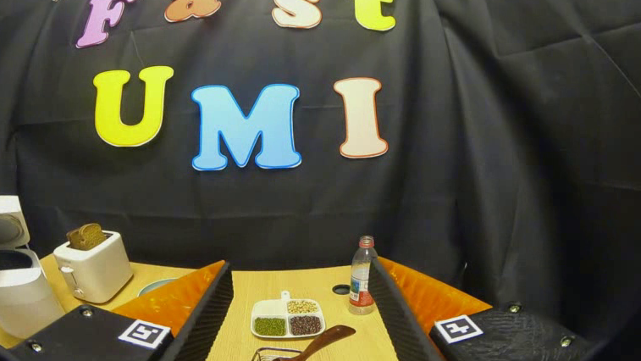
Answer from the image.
Prompt: Which is at less depth: pixel (473, 34) or pixel (439, 10)?
Response: pixel (473, 34)

Prompt: Report the depth value at pixel (332, 219). Report lengths in cm.
Response: 88

Prompt: Can you tell me which is farther away, pixel (261, 300) or pixel (162, 50)?
Response: pixel (162, 50)

Prompt: what depth is pixel (267, 110) at
Report lengths in cm.
Response: 82

Prompt: What's the depth of pixel (233, 71) in this frame, in cm?
Response: 80

